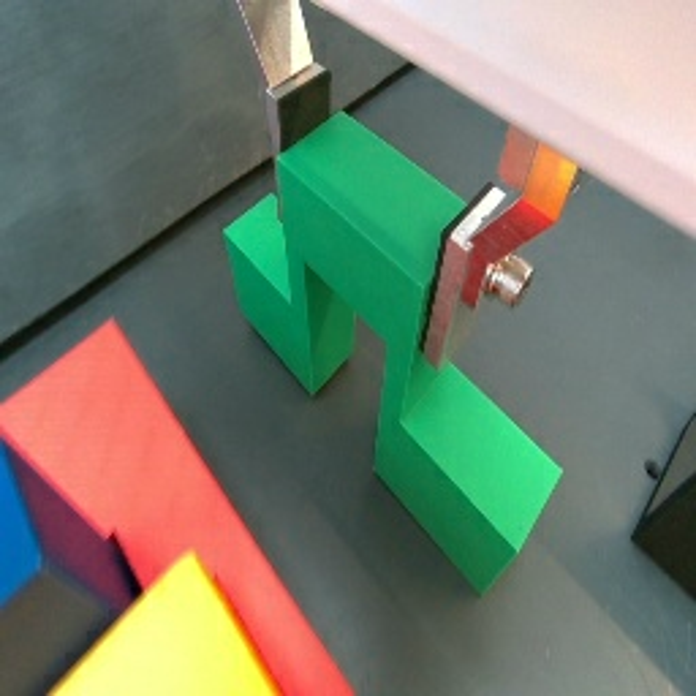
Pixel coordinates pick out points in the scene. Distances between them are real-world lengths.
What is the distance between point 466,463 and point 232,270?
0.484 feet

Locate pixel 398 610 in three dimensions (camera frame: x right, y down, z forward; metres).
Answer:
(0.024, 0.078, 0.171)

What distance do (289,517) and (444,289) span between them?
11.0 centimetres

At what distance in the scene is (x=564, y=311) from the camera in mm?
241

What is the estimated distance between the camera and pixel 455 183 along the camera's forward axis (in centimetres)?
29.9

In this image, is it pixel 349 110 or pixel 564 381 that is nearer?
pixel 564 381

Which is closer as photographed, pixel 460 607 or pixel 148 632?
pixel 148 632

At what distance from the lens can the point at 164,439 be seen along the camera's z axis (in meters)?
0.15

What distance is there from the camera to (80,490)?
139 mm

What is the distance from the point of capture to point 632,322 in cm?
23.6

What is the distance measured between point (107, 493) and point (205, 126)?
205mm

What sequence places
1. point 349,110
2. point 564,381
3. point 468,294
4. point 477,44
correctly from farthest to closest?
point 349,110 > point 564,381 > point 468,294 > point 477,44

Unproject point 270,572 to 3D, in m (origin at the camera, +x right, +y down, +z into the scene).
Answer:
(-0.021, 0.049, 0.126)

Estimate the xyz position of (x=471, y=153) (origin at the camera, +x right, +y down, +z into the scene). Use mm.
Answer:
(98, -110, 315)

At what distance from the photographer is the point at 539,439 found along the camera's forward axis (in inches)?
8.05

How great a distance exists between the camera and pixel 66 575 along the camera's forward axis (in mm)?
82

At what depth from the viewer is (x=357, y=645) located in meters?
0.17

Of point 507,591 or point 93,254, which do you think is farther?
point 93,254

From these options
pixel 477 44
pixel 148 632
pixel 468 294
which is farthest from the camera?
pixel 468 294

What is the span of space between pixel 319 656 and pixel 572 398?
165 millimetres

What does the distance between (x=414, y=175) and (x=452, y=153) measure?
188 millimetres

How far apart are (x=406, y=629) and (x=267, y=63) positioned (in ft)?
0.54

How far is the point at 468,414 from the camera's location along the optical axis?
17.4 centimetres
